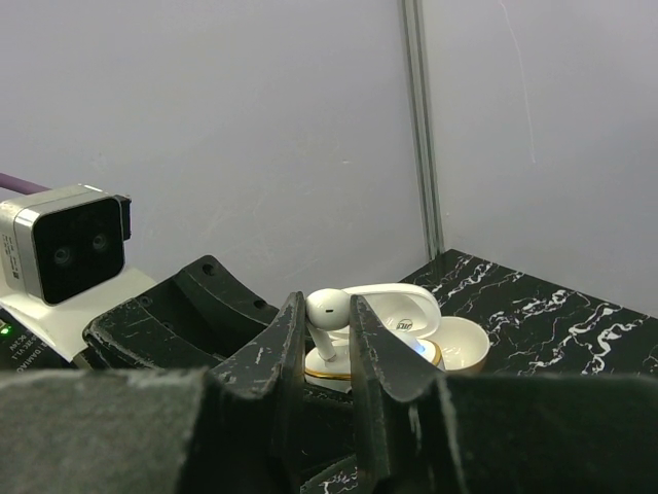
From where this photo was taken, how far away is the point at (85, 68)? Use cm.
Answer: 49.6cm.
am i right that the point at (447, 71) is further from camera than the point at (314, 356)
Answer: Yes.
How far does the point at (314, 356) sit from the point at (190, 394)? Use cm.
Answer: 12.6cm.
In this picture, how far from the camera is the point at (360, 308)? Use cm.
Answer: 12.5cm.
Looking at this photo, what's the depth of the point at (533, 57)? Use cm.
Answer: 60.4cm.
So how far away from us is the point at (190, 394) in this picture? Use cm.
Answer: 3.6cm.
Where along the depth axis is the point at (46, 122), counting from the camera? Use cm.
Answer: 48.9cm.
How far is the point at (85, 68) to the point at (533, 57)? Use cm.
Answer: 62.4cm.
